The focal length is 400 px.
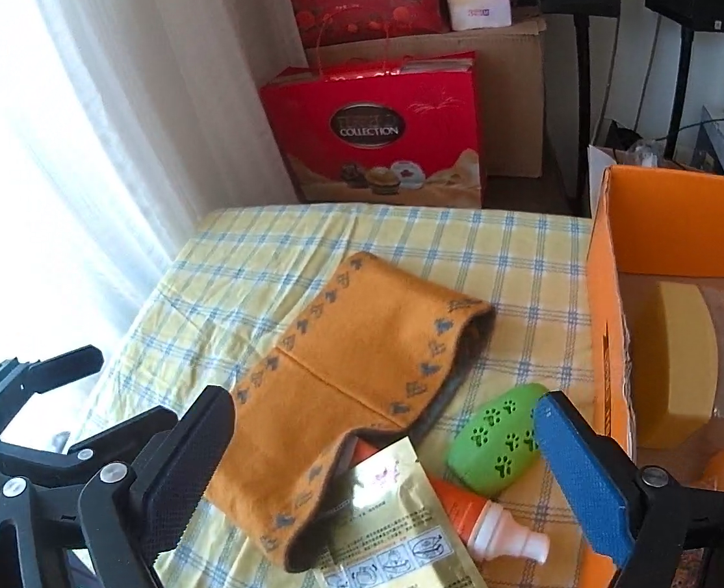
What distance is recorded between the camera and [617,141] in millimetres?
695

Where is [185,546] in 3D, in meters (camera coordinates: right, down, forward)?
(-0.120, 0.169, 0.209)

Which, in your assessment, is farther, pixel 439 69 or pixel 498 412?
pixel 439 69

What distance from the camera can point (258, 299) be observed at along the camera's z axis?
0.338 metres

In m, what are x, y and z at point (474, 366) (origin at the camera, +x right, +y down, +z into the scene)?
(0.073, 0.048, 0.252)

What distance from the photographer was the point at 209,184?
0.497 meters

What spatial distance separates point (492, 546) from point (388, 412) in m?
0.106

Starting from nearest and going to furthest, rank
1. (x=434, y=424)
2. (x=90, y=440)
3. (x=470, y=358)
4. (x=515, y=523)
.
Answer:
1. (x=90, y=440)
2. (x=515, y=523)
3. (x=434, y=424)
4. (x=470, y=358)

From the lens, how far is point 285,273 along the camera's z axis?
35.1 cm

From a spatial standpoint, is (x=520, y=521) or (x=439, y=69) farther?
(x=439, y=69)

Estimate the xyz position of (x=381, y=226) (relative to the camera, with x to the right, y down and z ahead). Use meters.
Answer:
(0.018, -0.062, 0.361)

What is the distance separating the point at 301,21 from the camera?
51.3 centimetres

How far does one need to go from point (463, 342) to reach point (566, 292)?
0.294ft

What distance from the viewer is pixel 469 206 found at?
1.979 feet

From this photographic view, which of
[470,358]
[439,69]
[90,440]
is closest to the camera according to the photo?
[90,440]

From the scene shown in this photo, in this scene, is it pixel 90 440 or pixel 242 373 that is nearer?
pixel 90 440

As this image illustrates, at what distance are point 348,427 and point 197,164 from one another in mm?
397

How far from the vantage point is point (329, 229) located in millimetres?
373

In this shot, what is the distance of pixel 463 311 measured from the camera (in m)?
0.240

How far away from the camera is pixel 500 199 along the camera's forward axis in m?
0.610

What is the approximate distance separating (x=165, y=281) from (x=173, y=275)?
1.2 centimetres

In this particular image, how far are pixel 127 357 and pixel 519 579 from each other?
365 mm

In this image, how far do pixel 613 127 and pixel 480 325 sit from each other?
78.2cm
